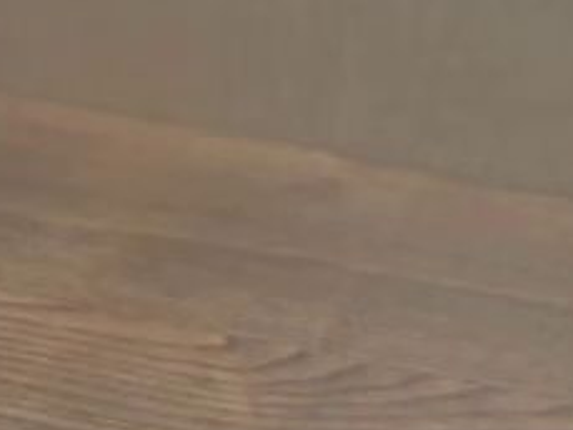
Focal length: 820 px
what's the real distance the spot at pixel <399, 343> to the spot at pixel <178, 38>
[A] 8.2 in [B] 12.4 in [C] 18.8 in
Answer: B
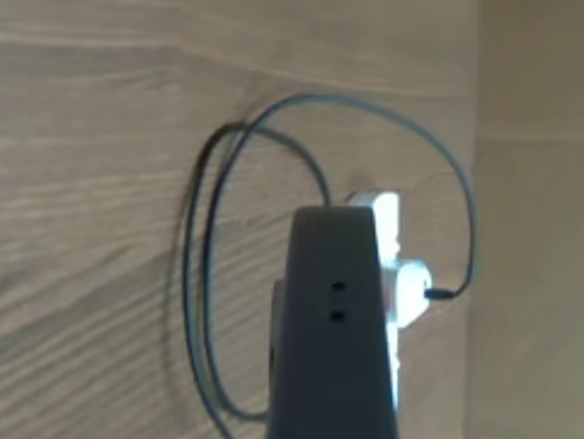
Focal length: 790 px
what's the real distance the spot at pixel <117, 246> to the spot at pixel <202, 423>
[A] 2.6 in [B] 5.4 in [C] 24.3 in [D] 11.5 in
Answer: B
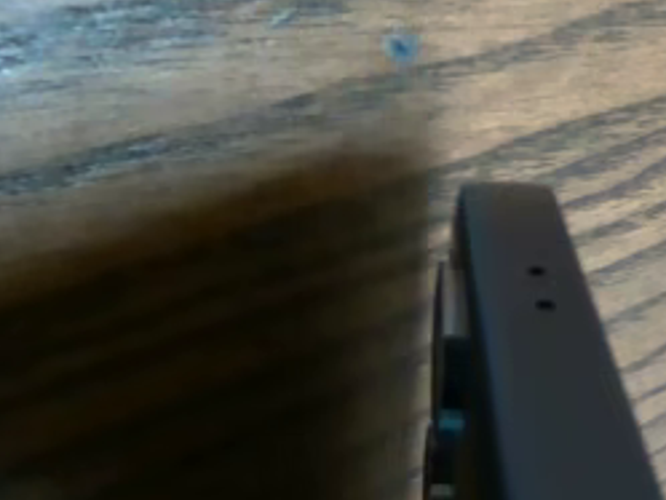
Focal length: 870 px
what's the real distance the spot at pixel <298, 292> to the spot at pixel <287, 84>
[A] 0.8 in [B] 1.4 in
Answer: A
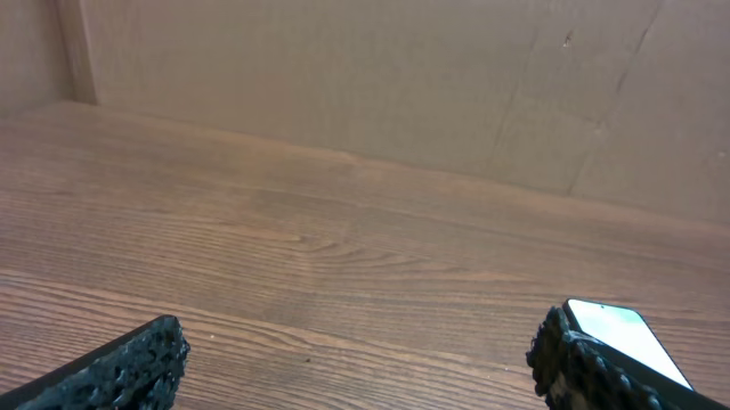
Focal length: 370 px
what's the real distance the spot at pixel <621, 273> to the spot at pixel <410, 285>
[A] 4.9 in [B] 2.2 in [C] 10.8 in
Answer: C
